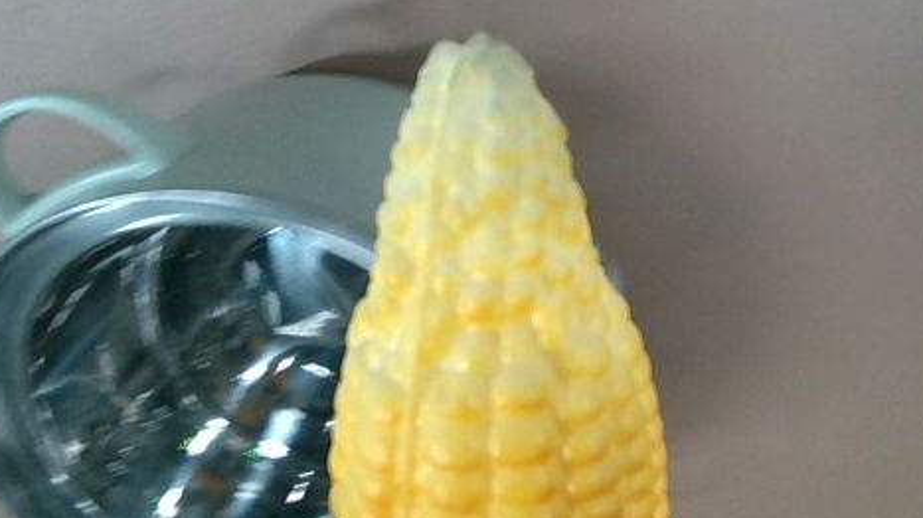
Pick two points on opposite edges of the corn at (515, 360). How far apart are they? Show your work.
Physical size ~ 3.8 cm
Opposite edges: (345, 370), (645, 354)
Size in pixels = sqrt((645 - 345)**2 + (370 - 354)**2) = 300 px
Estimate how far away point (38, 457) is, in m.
0.309
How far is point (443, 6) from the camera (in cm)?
33.1
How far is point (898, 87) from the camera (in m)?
0.330
